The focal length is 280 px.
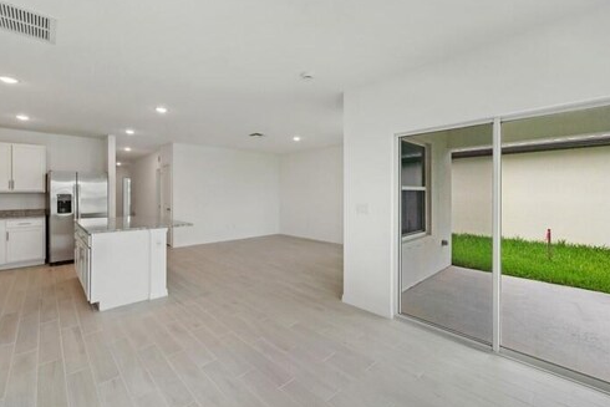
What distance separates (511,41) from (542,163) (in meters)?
1.05

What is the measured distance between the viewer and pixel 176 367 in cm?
224

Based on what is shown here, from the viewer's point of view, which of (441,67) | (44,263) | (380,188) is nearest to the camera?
(441,67)

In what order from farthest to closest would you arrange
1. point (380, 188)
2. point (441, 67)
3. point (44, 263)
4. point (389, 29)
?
point (44, 263), point (380, 188), point (441, 67), point (389, 29)

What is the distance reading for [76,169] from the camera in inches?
230

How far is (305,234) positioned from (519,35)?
6760 mm

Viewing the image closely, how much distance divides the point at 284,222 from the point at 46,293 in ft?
19.9

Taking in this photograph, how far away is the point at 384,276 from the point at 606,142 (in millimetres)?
2150

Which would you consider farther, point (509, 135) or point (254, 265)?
point (254, 265)

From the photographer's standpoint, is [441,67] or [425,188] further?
[425,188]

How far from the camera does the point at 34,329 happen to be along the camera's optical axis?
9.07 feet

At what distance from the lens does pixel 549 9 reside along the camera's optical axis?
1933 millimetres

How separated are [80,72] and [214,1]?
6.72 ft

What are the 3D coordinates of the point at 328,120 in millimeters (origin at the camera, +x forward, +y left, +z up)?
(4848, -394, 1496)

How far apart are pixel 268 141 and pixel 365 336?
16.9 feet

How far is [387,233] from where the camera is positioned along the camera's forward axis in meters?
3.12

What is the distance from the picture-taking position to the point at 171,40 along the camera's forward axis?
2213 millimetres

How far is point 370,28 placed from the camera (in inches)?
82.8

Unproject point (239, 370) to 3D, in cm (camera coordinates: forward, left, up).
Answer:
(223, 52, -130)

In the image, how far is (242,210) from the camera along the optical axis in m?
8.25

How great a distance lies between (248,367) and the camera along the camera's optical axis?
2.26 m

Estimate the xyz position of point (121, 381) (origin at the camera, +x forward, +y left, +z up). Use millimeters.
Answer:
(2058, 1358, -1301)
